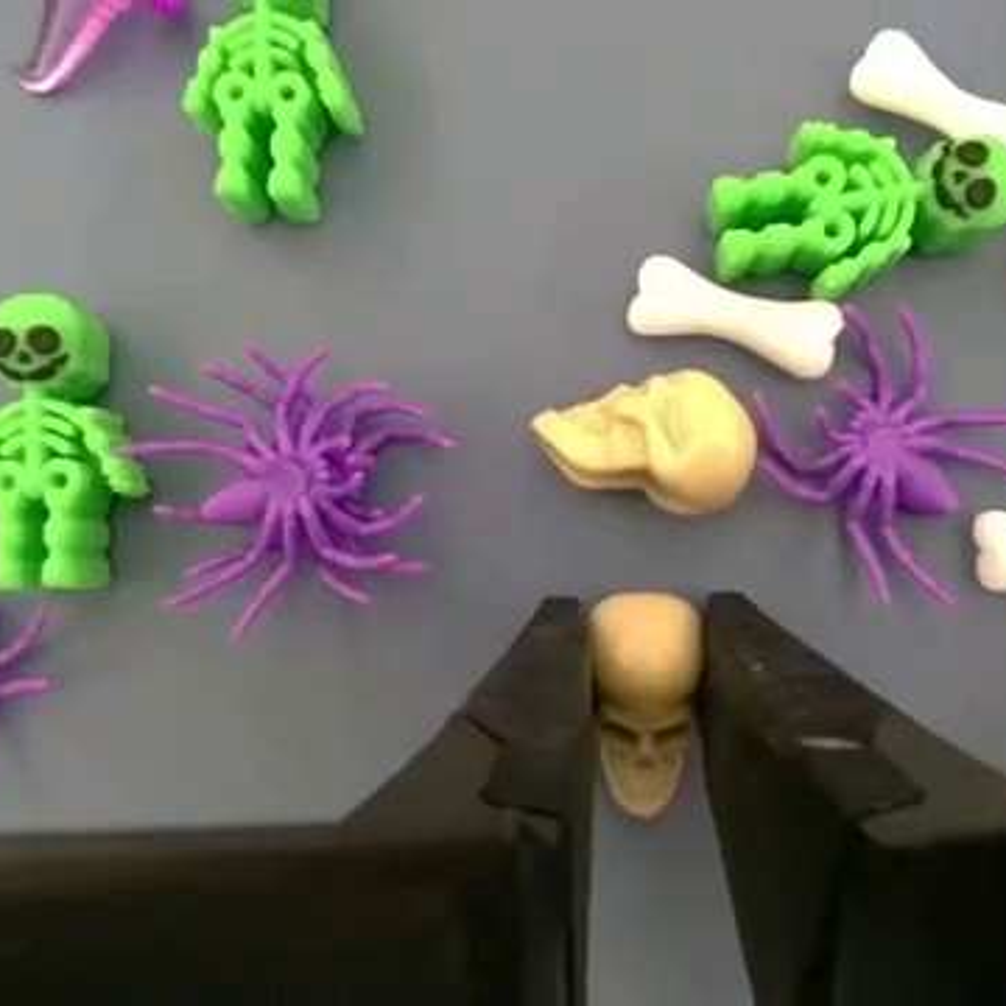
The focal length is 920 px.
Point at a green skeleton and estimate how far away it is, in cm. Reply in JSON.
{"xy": [43, 465], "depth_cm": 10.3}
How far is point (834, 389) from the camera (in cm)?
11.0
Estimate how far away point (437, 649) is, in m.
0.111
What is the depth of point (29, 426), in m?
0.103
